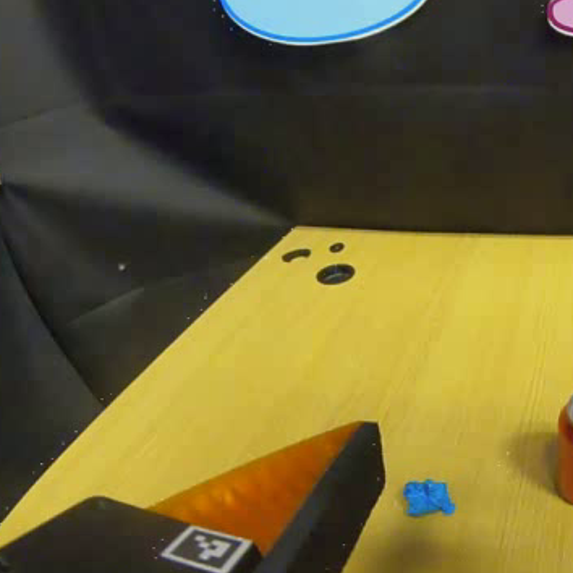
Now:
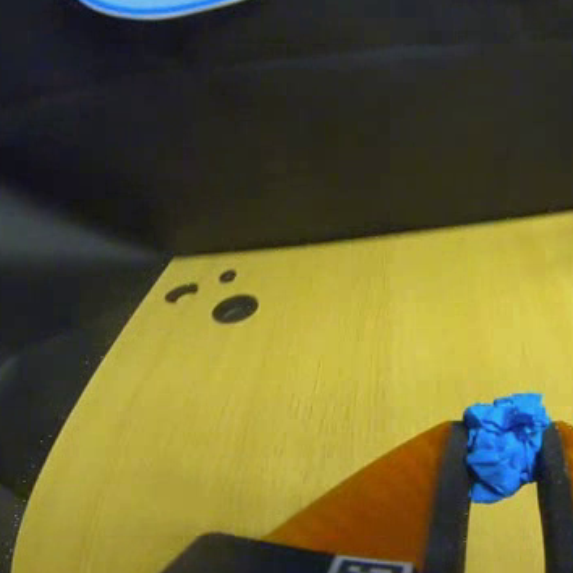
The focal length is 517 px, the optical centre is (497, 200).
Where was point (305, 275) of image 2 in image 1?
[397, 256]
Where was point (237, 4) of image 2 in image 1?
[358, 40]
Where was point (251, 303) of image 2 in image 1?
[349, 272]
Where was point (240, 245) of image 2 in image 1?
[352, 224]
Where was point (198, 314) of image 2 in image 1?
[304, 274]
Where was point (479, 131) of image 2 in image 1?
[552, 160]
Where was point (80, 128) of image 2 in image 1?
[227, 120]
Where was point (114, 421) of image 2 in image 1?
[211, 345]
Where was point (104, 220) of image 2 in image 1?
[239, 193]
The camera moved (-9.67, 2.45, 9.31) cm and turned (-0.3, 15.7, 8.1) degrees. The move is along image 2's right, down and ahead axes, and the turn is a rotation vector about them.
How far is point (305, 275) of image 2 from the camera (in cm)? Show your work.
Same point in image 1: (397, 256)
Lens distortion: too large to triangulate
Estimated depth ≈ 56.1 cm
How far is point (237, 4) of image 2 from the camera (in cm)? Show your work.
Same point in image 1: (358, 40)
Lens distortion: too large to triangulate
Estimated depth ≈ 39.5 cm
